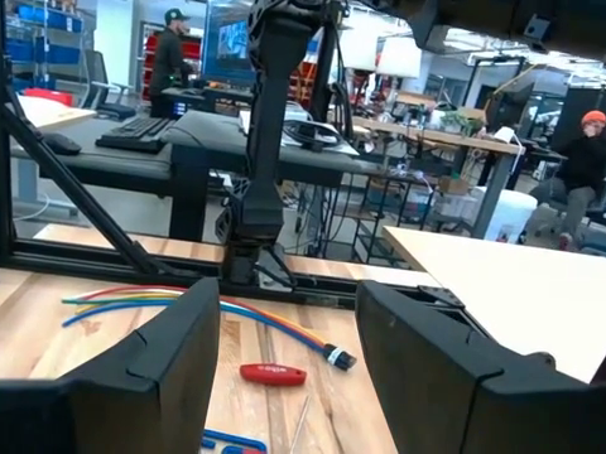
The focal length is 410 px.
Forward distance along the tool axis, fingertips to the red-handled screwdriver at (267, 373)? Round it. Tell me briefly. It's 28 cm.
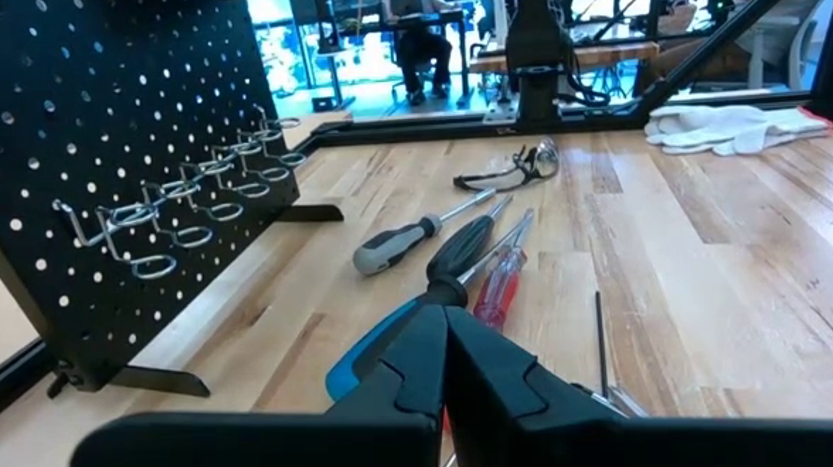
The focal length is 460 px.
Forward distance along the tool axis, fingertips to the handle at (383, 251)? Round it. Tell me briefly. It's 29 cm.
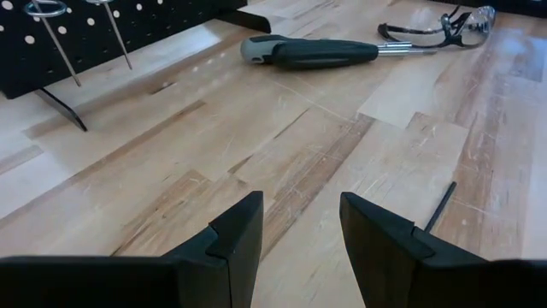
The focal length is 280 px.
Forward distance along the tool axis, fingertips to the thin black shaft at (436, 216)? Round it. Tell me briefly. It's 5 cm.
